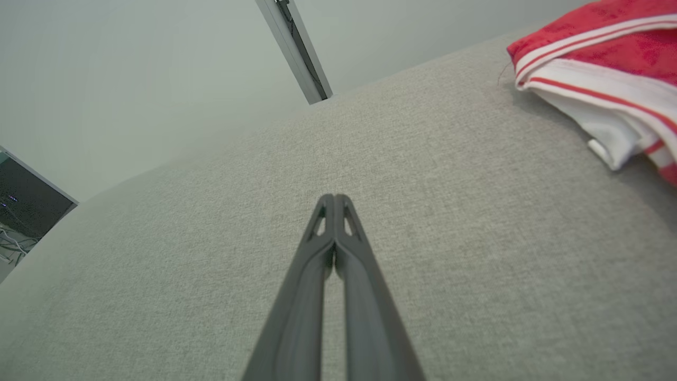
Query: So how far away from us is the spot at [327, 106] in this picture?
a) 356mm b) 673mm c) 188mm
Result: a
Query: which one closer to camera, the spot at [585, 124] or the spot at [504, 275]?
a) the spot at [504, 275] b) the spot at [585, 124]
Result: a
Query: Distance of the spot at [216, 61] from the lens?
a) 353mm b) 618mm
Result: b
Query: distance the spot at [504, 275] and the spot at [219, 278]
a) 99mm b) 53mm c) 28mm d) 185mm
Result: d
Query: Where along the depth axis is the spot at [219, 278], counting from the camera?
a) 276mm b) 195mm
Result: b
